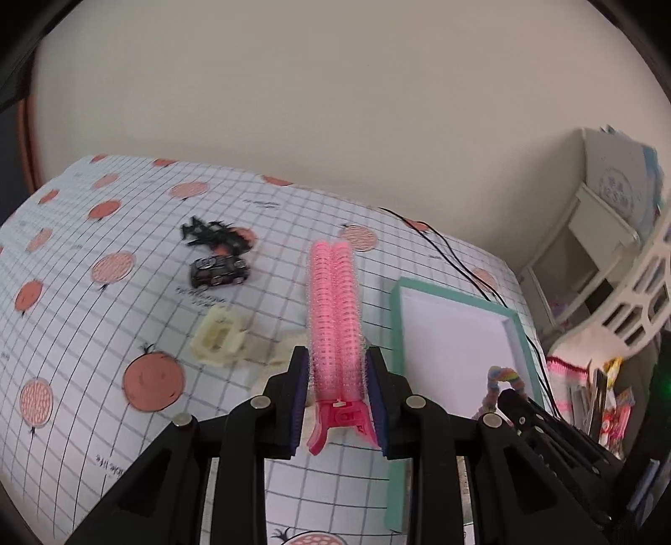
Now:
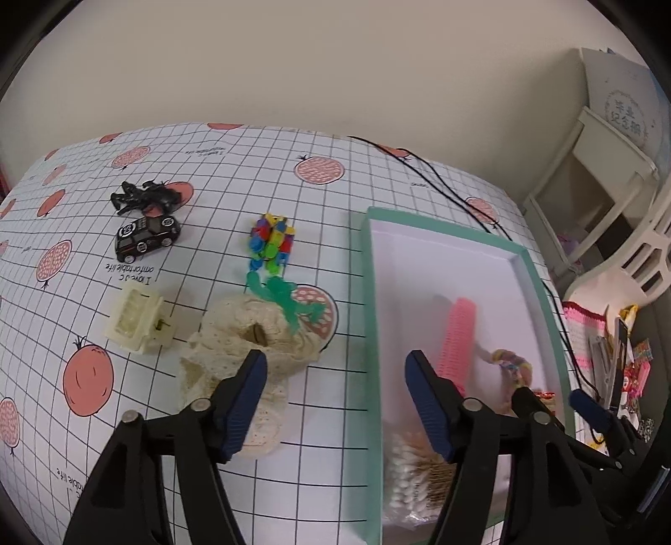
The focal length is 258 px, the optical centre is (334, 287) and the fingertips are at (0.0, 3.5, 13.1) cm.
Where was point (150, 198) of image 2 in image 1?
[221, 239]
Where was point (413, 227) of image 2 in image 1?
[430, 294]
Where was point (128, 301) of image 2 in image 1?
[213, 323]
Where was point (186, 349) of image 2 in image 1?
[258, 368]
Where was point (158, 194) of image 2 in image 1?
[228, 237]
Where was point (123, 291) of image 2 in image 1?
[208, 315]
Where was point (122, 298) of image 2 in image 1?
[208, 320]
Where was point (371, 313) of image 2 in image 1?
[399, 357]
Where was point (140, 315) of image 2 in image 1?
[223, 337]
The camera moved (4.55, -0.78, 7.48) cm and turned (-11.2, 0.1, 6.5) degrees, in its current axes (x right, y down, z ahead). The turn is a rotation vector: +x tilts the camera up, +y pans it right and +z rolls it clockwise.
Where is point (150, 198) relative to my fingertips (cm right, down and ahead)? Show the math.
Same point in image 1: (221, 239)
Lens distortion: too large to triangulate
Depth by eye ≈ 21.3 cm
Right of the camera ≈ -19.7 cm
Down from the camera ≈ -9.6 cm
Offset = (right, down, depth) - fingertips = (-19.7, -9.6, 21.3) - (0.0, 3.5, 13.1) = (-19.7, -13.1, 8.2) cm
If I closed now, would that point be between the fingertips? no
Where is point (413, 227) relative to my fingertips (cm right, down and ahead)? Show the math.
Same point in image 1: (430, 294)
Lens distortion: too large to triangulate
Depth by eye ≈ 26.3 cm
Right of the camera ≈ 8.5 cm
Down from the camera ≈ -6.5 cm
Offset = (right, down, depth) - fingertips = (8.5, -6.5, 26.3) - (0.0, 3.5, 13.1) = (8.5, -10.0, 13.2) cm
If I closed now, would that point be between the fingertips? no
